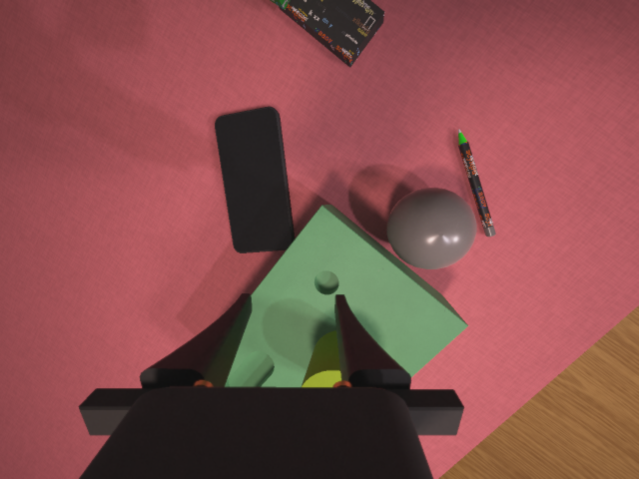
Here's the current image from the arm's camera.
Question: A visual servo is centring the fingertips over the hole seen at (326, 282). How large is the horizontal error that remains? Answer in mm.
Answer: 17 millimetres.

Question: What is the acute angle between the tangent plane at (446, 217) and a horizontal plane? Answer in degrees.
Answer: 22 degrees.

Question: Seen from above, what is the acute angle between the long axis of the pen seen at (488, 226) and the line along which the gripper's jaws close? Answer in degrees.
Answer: 69 degrees.

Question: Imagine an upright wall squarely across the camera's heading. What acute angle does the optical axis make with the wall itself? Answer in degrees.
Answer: 13 degrees.

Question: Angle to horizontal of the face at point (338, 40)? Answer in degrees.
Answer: 0 degrees.

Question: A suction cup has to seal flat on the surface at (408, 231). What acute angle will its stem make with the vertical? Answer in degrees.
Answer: 38 degrees.

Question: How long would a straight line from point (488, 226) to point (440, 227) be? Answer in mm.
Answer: 81 millimetres.

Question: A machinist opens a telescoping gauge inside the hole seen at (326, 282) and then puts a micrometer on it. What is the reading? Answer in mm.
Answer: 20 millimetres.

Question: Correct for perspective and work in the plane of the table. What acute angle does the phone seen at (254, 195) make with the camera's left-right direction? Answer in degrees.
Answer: 84 degrees.

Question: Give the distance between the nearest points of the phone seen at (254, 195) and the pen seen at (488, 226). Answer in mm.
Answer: 159 millimetres.

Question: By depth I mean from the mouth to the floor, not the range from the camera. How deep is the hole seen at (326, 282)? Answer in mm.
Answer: 10 millimetres.

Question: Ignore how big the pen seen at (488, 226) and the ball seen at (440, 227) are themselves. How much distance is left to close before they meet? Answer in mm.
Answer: 24 millimetres.

